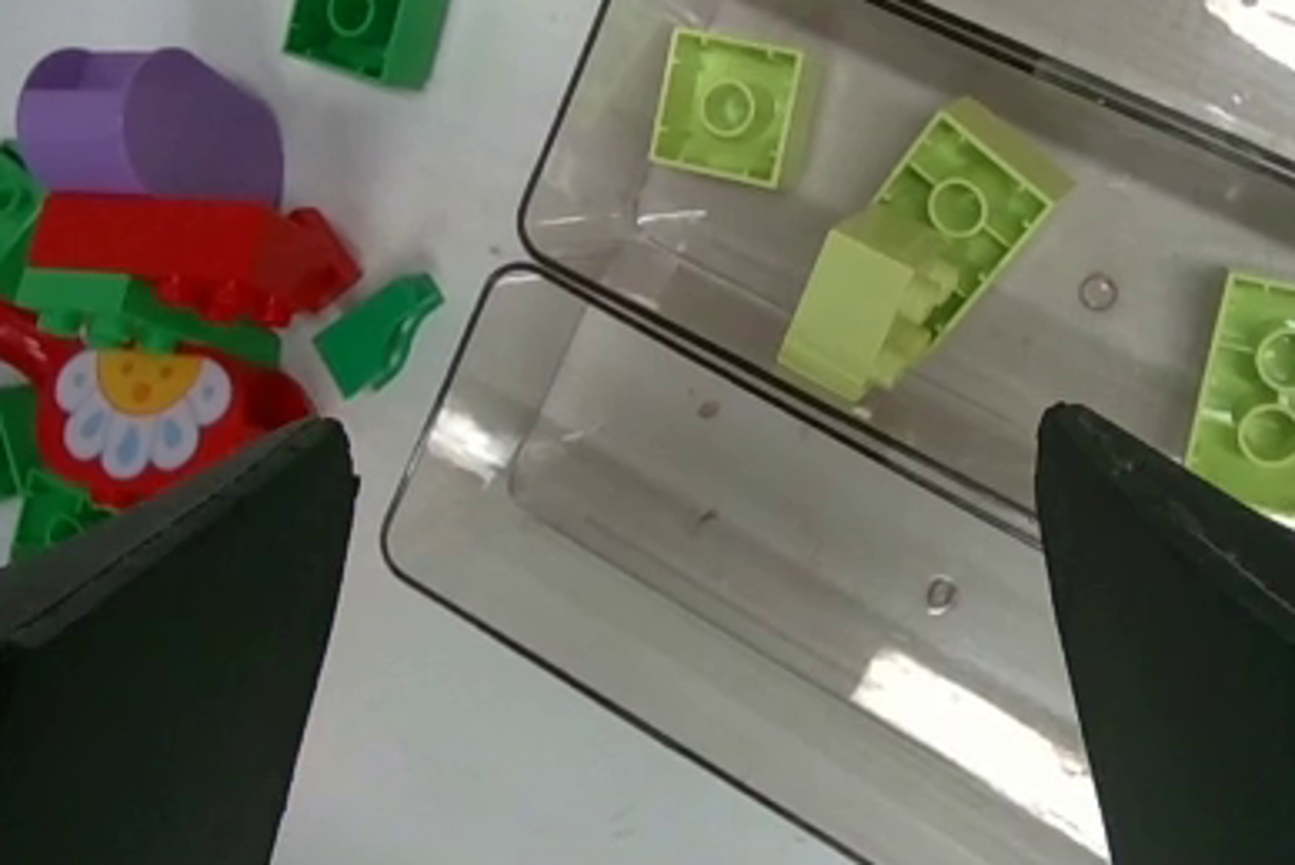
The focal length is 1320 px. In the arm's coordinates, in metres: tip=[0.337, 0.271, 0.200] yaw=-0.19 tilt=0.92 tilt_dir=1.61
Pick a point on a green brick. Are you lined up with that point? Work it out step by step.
Green brick: pixel (1289, 369)
Where the gripper would land if lowered straight down: (892, 368)
Error right in the image ≈ 0.079 m
Error up in the image ≈ -0.001 m
Image right, in the arm's axes = (cos(yaw), sin(yaw)) = (cos(-0.19), sin(-0.19)) = (0.982, -0.189)
Image up, in the arm's axes = (-sin(yaw), cos(yaw)) = (0.189, 0.982)
Move = error right × image right + error up × image up = 0.079 × (0.982, -0.189) + (-0.001) × (0.189, 0.982) = (0.077, -0.016) m
Goal = tip + move = (0.337, 0.271) + (0.077, -0.016) = (0.414, 0.255) m
Length of the move = √(0.077² + (-0.016)²) = 0.079 m
Lined up (within 0.02 m)? 0.079 ≥ 0.02, so no
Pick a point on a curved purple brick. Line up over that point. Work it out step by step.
Curved purple brick: pixel (111, 118)
Where the gripper would land if lowered straight down: (892, 368)
Error right in the image ≈ -0.179 m
Error up in the image ≈ 0.057 m
Image right, in the arm's axes = (cos(yaw), sin(yaw)) = (cos(-0.19), sin(-0.19)) = (0.982, -0.189)
Image up, in the arm's axes = (-sin(yaw), cos(yaw)) = (0.189, 0.982)
Move = error right × image right + error up × image up = -0.179 × (0.982, -0.189) + 0.057 × (0.189, 0.982) = (-0.165, 0.090) m
Goal = tip + move = (0.337, 0.271) + (-0.165, 0.090) = (0.172, 0.361) m
Length of the move = √((-0.165)² + 0.090²) = 0.188 m
Lined up before the move (within 0.02 m)? 0.188 ≥ 0.02, so no
